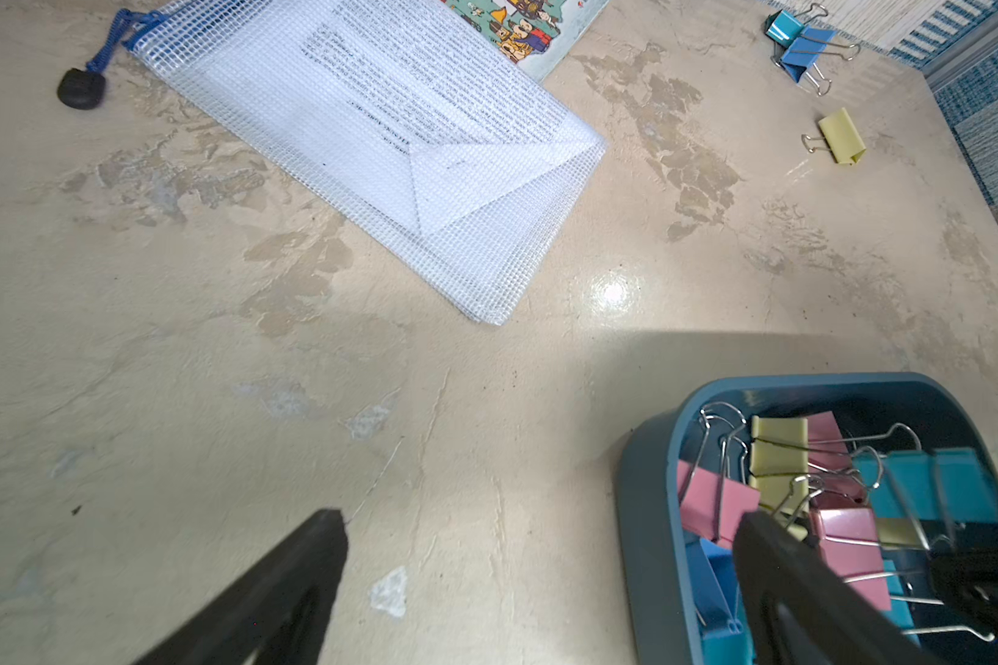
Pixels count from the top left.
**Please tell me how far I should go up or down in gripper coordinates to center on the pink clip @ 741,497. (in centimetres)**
Down by 8.9 centimetres

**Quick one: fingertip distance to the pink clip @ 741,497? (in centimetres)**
About 15.4 centimetres

